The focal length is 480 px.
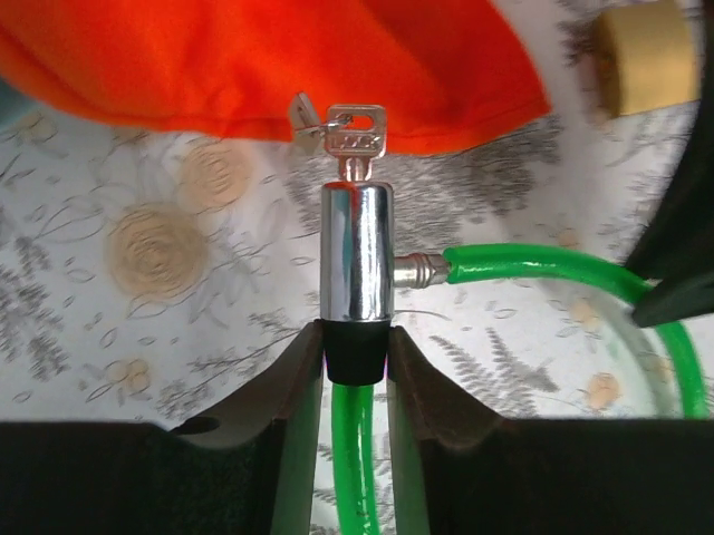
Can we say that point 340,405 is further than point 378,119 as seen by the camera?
Yes

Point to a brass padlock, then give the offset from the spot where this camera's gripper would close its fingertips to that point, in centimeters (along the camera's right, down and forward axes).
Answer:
[647,56], offset (13.0, -11.5, 6.2)

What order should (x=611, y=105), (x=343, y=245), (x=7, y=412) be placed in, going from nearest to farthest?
(x=343, y=245) → (x=7, y=412) → (x=611, y=105)

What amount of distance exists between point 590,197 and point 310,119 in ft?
0.533

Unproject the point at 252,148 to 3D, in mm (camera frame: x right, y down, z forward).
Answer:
(-44, -50, 202)

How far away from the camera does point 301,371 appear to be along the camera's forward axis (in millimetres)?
102

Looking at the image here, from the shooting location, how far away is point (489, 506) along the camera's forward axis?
0.045 m

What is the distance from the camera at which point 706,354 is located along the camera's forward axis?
0.248 m

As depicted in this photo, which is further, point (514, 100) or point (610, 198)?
point (610, 198)

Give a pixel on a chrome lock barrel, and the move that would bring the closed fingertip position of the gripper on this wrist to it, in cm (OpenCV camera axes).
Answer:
(357,250), offset (0.0, -2.5, -2.1)

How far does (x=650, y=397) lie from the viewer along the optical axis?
24.4 cm

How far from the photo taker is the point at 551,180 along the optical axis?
8.92 inches

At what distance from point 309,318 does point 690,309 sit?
147 millimetres

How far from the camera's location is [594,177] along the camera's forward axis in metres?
0.230

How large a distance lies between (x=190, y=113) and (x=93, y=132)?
0.133 ft

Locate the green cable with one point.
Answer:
(558, 268)

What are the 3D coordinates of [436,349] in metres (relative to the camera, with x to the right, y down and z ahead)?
(0.037, 0.038, 0.222)

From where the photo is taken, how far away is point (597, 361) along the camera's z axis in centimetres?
23.7

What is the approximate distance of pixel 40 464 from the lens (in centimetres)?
3.2

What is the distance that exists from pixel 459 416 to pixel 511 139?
0.175 meters

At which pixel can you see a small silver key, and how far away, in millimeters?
[355,140], 128 millimeters
